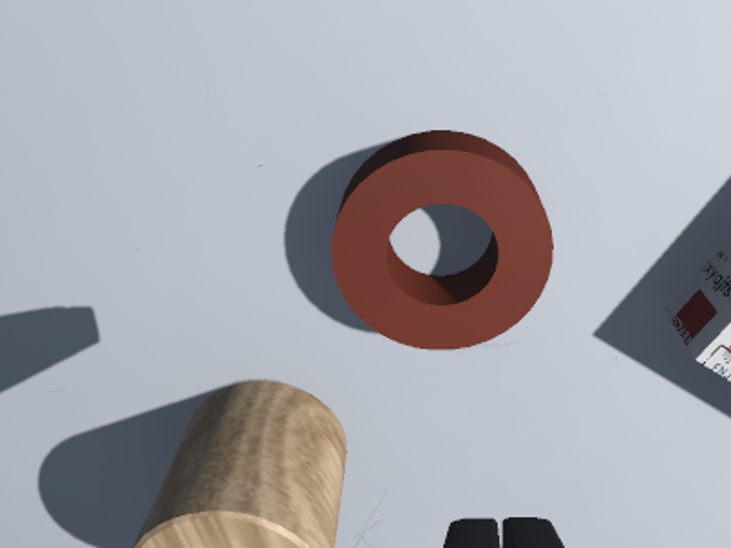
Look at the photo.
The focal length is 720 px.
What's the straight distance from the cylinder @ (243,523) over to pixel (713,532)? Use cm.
18.2 cm
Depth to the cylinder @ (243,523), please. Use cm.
19.6 cm
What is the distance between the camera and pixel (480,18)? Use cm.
19.0 cm
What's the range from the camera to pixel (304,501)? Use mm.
210 mm
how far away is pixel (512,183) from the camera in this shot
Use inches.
7.5 in
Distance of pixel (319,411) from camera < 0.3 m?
yes
